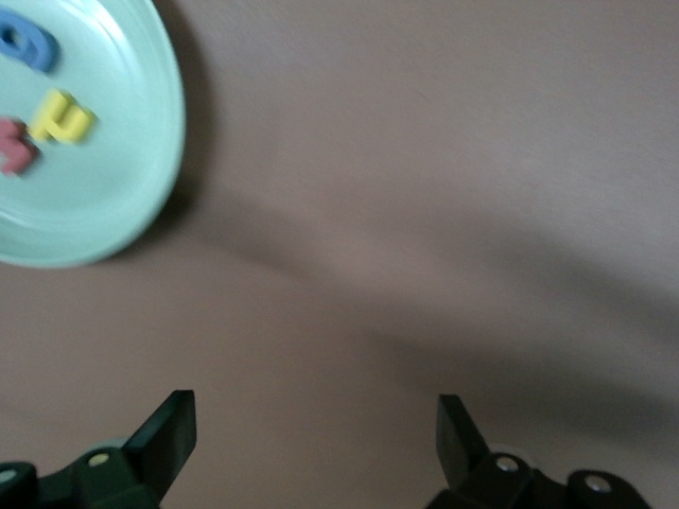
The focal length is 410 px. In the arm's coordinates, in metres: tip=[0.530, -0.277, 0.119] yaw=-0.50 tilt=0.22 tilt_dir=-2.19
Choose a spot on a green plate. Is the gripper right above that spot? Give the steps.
Green plate: at (88, 196)
Where the gripper would land: (331, 295)
Error right in the picture: about -0.153 m
Error up in the picture: about 0.073 m
Picture right, in the arm's axes = (cos(yaw), sin(yaw)) = (cos(-0.50), sin(-0.50)) = (0.878, -0.479)
Picture up, in the arm's axes = (-sin(yaw), cos(yaw)) = (0.479, 0.878)
Move = error right * picture right + error up * picture up = -0.153 * (0.878, -0.479) + 0.073 * (0.479, 0.878) = (-0.099, 0.137) m
New position = tip + move = (0.530, -0.277) + (-0.099, 0.137) = (0.431, -0.140) m
Distance to move = sqrt((-0.099)^2 + 0.137^2) = 0.169 m
Lined up (within 0.02 m)? 0.169 >= 0.02, so no
